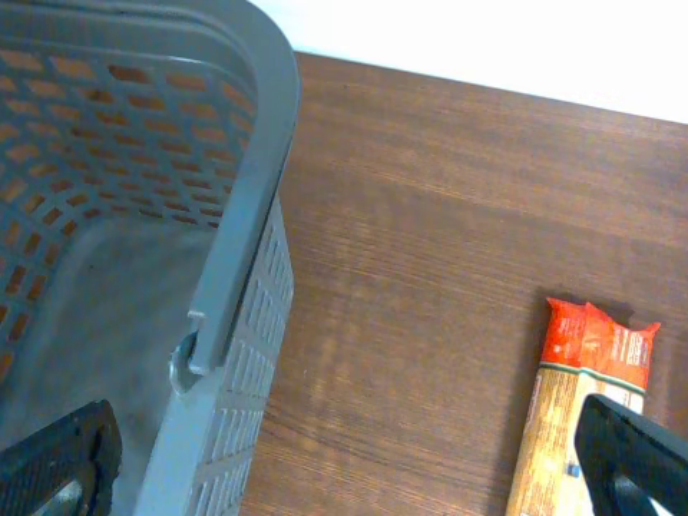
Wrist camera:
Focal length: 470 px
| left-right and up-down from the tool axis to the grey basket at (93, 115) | 7 inches to the left / 1 inch up. |
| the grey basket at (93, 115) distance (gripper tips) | 12 inches. |
